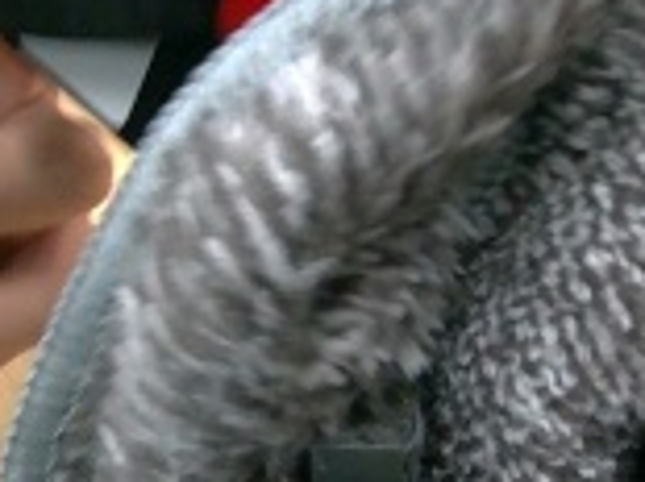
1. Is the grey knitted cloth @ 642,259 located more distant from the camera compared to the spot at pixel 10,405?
nope
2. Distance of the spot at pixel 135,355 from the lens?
8.4 cm
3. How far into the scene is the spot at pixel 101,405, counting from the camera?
8.9 cm
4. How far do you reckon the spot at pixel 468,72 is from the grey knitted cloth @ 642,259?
2.1 cm
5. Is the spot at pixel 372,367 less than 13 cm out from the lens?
yep
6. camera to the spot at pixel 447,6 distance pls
8.6 cm
